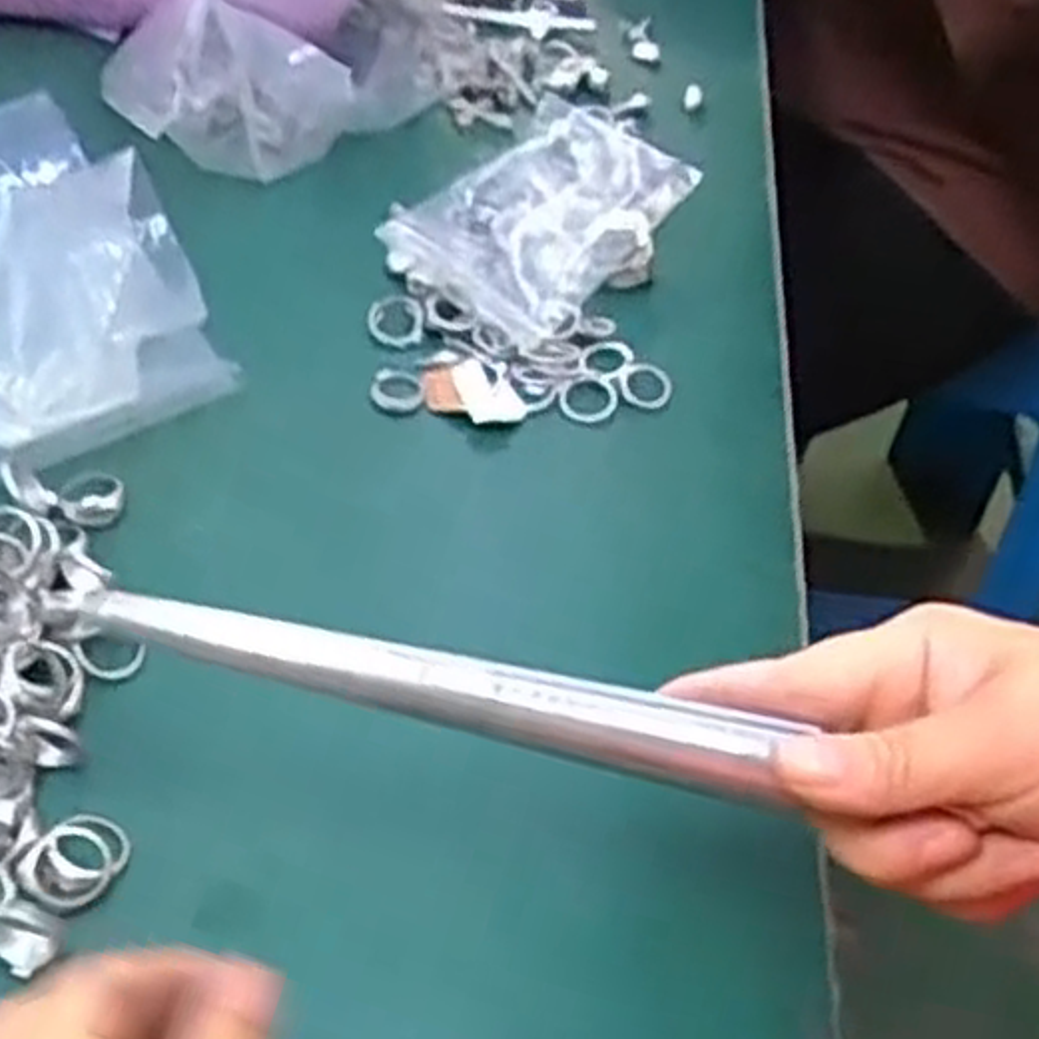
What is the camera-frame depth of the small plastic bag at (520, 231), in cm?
56.3
